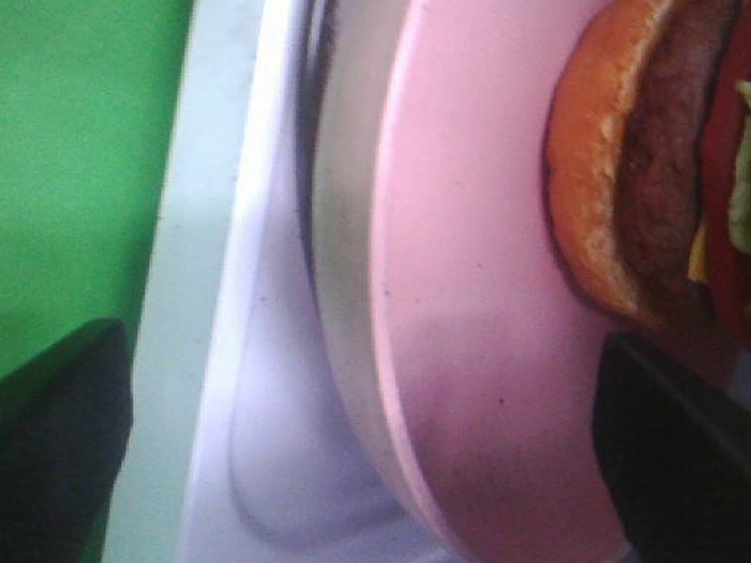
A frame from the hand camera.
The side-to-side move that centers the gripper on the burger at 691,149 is 7.6 cm right.
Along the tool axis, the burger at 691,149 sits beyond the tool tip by 6.2 cm.
